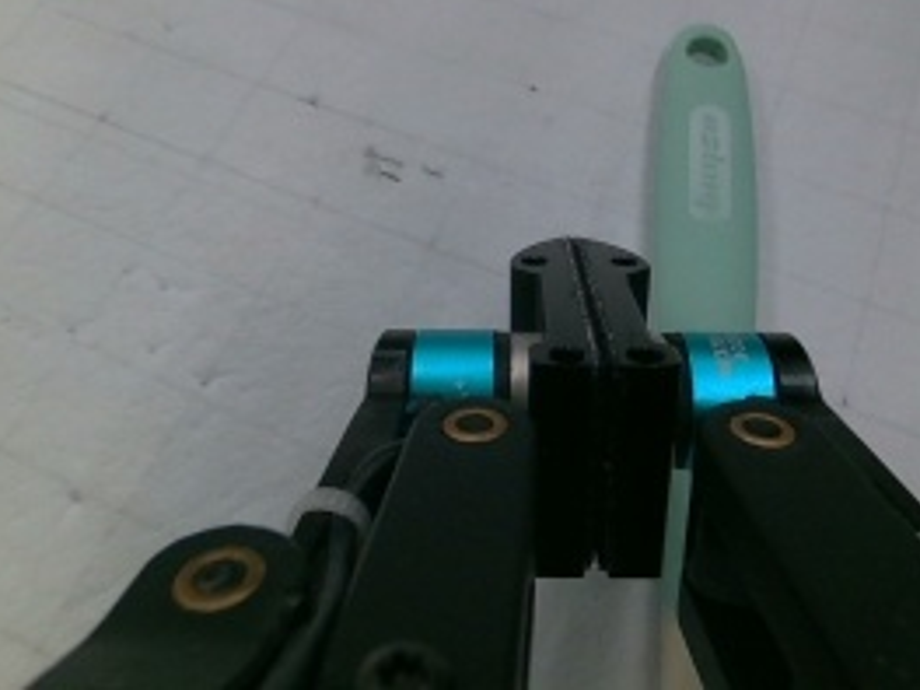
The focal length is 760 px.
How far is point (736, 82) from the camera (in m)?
0.148
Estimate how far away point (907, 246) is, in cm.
13.3
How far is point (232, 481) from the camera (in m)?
0.115
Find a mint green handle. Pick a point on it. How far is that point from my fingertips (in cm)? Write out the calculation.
Where the fingertips would meet: pixel (565, 320), depth: about 11.4 cm
Mint green handle: pixel (704, 204), depth: about 13.4 cm
Ahead = object depth - fingertip depth = 13.4 - 11.4 = 2.0 cm
Right of the fingertips: about 2.6 cm
Down from the fingertips: about -1.9 cm
Straight-line distance = sqrt(ahead^2 + right^2 + down^2) = sqrt(2.0^2 + 2.6^2 + (-1.9)^2) = 3.8 cm
